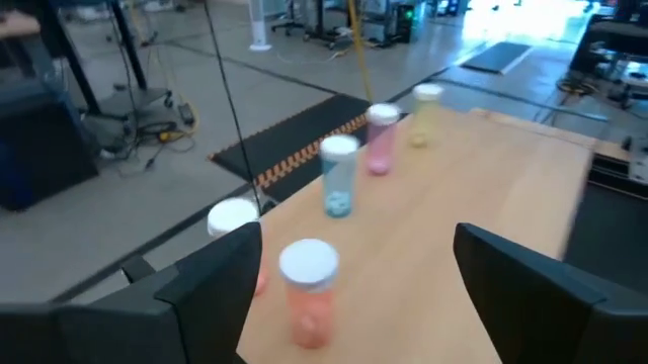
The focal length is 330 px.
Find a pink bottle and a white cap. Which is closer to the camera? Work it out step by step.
Pink bottle: at (383, 112), depth ≈ 28.0 cm
White cap: at (309, 258), depth ≈ 15.0 cm
Compare the depths: 15.0 < 28.0
Answer: white cap
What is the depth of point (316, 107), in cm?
277.1
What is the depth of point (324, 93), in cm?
301.3
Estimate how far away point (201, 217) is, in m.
1.709
